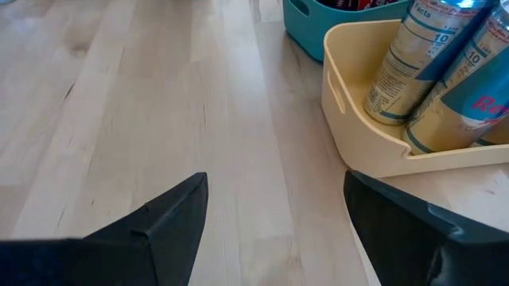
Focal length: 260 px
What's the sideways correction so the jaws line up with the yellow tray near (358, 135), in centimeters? About 7.0 centimetres right.
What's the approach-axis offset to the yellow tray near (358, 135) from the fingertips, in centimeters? 9.4 centimetres forward.
